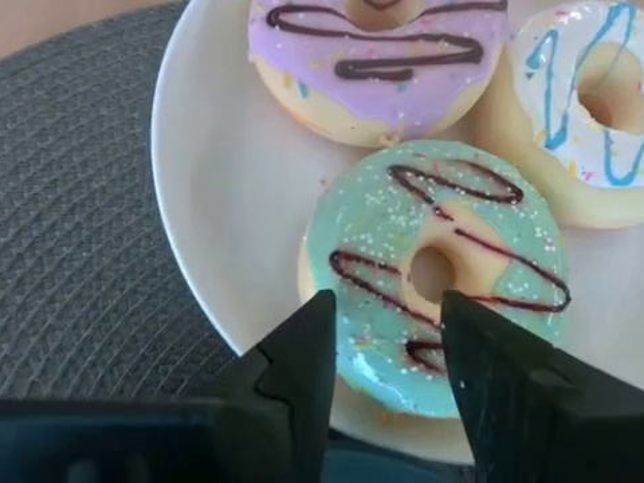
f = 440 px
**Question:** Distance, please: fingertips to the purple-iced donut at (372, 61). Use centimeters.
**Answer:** 7.2 cm.

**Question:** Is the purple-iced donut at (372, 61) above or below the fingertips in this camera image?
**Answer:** In the camera image, the purple-iced donut at (372, 61) is above the fingertips.

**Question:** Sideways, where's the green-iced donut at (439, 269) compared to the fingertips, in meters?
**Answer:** 0.019 m to the right or so.

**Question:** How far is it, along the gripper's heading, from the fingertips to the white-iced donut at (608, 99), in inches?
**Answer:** 2.6 in forward.

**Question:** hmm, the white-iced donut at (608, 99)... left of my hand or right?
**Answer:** Right, as far as I can tell.

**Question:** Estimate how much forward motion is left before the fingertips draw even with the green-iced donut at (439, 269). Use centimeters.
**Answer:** Approx. 2.0 cm.

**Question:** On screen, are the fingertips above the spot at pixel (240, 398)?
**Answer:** Yes.

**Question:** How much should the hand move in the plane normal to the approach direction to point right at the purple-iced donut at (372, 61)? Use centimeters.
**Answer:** It's 0.1 cm to the left and 6.1 cm up in the gripper's frame.

